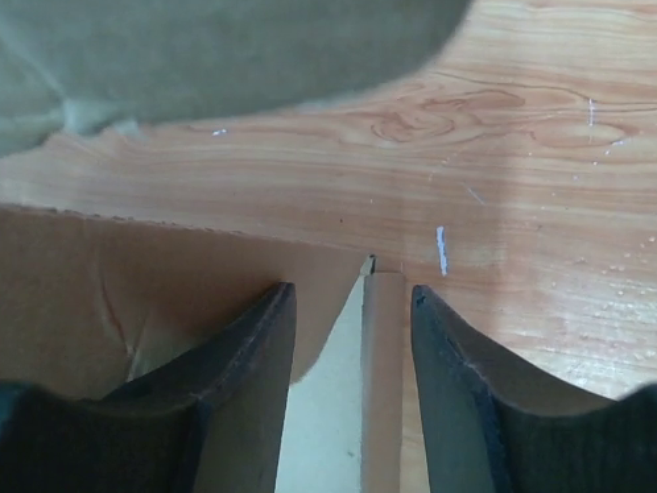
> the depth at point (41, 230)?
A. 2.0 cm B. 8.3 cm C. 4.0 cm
B. 8.3 cm
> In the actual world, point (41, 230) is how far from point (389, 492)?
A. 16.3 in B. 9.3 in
B. 9.3 in
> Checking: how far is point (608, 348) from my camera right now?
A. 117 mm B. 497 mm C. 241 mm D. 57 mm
C. 241 mm
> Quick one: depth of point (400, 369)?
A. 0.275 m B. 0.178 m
A. 0.275 m
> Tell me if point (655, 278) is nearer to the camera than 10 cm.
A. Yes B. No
B. No
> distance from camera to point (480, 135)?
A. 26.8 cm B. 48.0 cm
A. 26.8 cm
